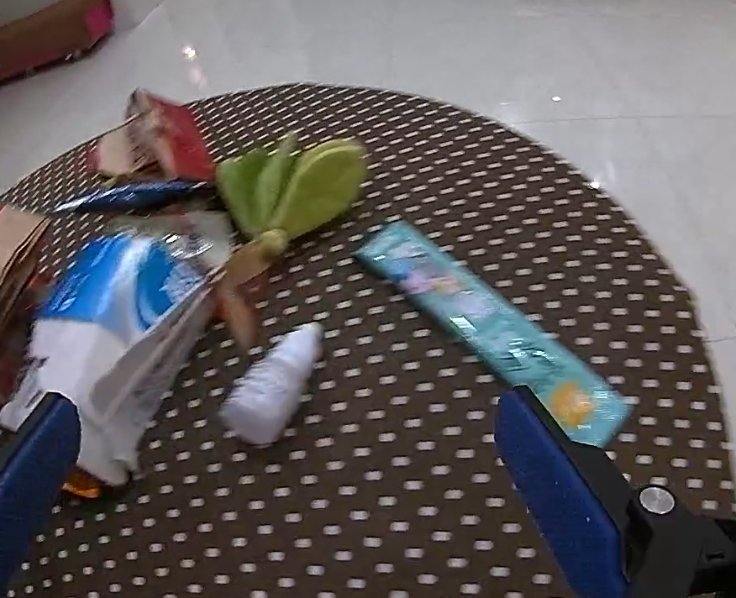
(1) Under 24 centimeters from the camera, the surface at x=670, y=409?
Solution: Yes
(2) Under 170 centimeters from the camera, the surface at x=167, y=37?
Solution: No
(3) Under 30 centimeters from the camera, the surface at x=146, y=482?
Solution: Yes
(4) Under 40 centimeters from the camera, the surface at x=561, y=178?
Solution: Yes
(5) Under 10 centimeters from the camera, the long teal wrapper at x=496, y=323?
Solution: No
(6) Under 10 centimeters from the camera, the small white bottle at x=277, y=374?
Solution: No
